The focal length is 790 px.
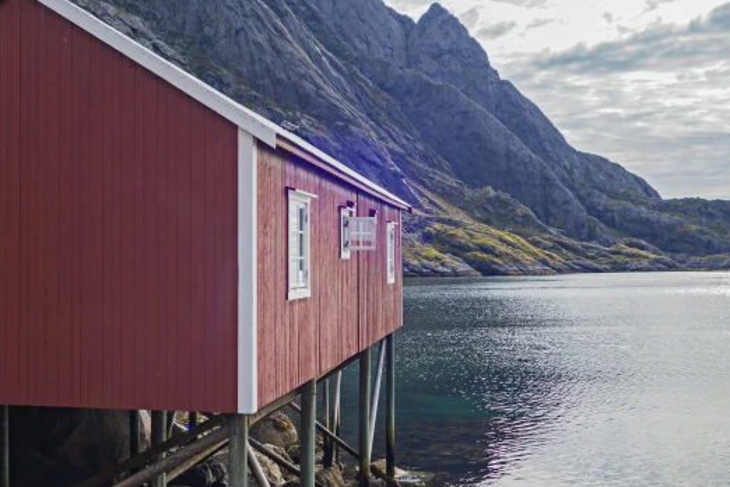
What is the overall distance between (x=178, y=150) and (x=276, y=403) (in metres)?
5.40

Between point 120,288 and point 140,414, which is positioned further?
point 140,414

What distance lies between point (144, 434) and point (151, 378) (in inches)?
337

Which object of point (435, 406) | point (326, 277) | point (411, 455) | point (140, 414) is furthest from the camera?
point (435, 406)

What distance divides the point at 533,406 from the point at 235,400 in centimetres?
3347

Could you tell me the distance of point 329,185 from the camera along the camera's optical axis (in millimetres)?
15478

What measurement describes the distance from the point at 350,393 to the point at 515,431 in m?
11.0

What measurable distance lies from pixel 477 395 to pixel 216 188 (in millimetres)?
35465

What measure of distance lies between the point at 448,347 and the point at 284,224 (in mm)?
50497

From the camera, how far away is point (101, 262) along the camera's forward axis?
436 inches

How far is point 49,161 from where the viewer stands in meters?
11.2

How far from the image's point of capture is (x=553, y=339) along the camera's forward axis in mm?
68606

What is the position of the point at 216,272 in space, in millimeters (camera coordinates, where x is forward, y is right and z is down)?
(10679, -2030, 391)

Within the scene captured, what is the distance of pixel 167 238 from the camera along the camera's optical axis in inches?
428

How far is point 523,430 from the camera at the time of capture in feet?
119

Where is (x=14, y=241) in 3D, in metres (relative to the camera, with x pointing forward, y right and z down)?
(11.28, -5.09, -0.03)

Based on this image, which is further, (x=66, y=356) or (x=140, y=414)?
(x=140, y=414)

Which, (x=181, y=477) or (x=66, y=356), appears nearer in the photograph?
(x=66, y=356)

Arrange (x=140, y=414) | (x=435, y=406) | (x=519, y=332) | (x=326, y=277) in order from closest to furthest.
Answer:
1. (x=326, y=277)
2. (x=140, y=414)
3. (x=435, y=406)
4. (x=519, y=332)

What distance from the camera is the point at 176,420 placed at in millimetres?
24094

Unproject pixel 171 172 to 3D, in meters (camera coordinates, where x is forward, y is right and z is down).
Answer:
(10.84, -2.69, -0.98)

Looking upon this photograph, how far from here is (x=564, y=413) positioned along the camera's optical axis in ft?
131

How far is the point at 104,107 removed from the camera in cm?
1109
